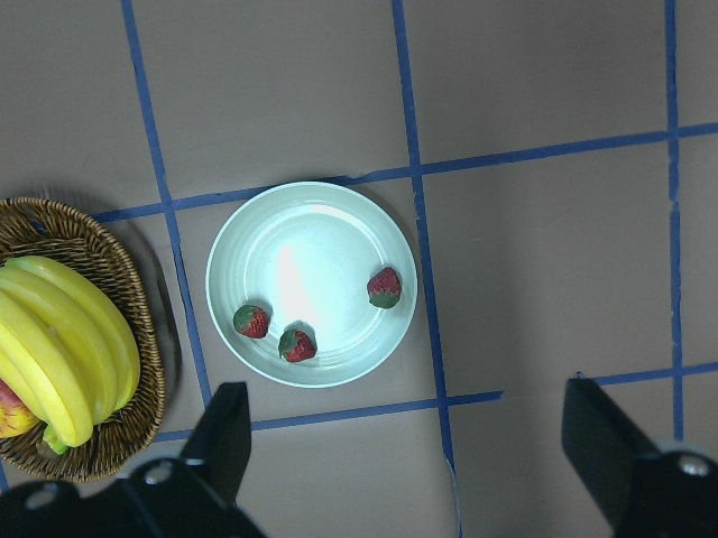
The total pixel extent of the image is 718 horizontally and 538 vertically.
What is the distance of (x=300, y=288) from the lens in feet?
1.664

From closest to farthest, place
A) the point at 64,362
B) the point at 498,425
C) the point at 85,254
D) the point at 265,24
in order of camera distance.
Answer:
the point at 64,362
the point at 265,24
the point at 85,254
the point at 498,425

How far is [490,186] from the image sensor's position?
0.493 m

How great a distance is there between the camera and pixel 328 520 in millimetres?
567

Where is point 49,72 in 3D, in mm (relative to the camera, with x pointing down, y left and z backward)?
(-177, 289, -475)

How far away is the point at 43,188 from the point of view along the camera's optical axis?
0.496m

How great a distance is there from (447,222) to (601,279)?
0.532 ft

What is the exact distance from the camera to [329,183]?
0.468 metres

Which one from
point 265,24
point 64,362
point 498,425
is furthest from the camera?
point 498,425

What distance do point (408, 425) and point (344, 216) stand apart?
22.7 centimetres

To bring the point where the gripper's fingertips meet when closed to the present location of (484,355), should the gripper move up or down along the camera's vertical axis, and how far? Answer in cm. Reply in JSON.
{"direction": "down", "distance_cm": 5.1}

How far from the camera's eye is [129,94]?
0.478m

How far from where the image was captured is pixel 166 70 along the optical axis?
0.474 meters

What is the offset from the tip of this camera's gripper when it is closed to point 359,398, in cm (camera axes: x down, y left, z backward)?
(9.6, 2.0, -37.9)

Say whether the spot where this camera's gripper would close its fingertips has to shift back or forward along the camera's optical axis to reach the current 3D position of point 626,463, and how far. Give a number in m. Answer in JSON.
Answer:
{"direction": "back", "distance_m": 0.050}

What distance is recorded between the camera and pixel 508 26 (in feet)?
1.522

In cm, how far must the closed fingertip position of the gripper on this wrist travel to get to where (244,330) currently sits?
35.3

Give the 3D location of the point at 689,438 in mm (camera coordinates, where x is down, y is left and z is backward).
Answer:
(179, -335, -544)

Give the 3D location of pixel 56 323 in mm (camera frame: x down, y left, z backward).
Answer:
(47, 259, -436)

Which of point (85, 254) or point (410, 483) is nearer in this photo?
point (85, 254)

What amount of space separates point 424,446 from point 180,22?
1.546ft

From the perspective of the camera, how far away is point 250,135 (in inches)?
19.08

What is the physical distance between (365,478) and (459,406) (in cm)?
12.7

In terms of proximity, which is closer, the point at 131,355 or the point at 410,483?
the point at 131,355

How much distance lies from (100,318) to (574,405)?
0.449 metres

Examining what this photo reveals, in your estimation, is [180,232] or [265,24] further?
[180,232]

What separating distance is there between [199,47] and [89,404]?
1.065 feet
